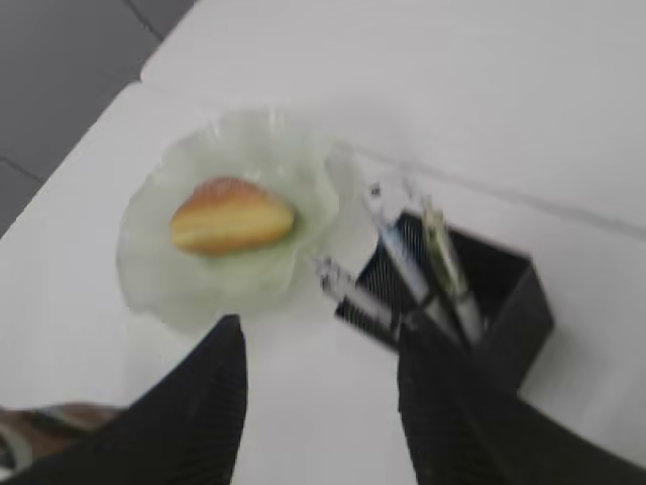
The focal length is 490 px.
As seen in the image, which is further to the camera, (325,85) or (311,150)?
(325,85)

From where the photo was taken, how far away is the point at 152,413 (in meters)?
0.077

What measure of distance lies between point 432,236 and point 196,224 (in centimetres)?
22.7

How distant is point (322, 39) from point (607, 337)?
1.364 feet

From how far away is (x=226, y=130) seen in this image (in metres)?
0.469

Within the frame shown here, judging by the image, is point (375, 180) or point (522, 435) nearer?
point (522, 435)

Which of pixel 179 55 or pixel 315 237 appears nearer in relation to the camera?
pixel 315 237

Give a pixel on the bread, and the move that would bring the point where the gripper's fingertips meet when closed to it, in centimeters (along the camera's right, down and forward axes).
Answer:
[233,214], offset (-7.2, -3.2, 27.5)

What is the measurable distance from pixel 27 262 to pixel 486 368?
587mm

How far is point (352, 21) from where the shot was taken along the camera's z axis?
549 millimetres

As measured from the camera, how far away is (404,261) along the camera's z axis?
0.254 metres

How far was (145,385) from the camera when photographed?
435 mm

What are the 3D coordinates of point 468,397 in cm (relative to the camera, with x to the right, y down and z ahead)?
(2.3, 2.8, 8.1)

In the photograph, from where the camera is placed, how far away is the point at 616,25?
396 mm

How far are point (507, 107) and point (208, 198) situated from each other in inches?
9.98

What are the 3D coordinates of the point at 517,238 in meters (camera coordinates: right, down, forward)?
(0.133, 0.011, 0.345)

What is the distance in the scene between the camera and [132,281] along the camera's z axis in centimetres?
42.9

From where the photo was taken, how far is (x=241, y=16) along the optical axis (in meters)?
0.660
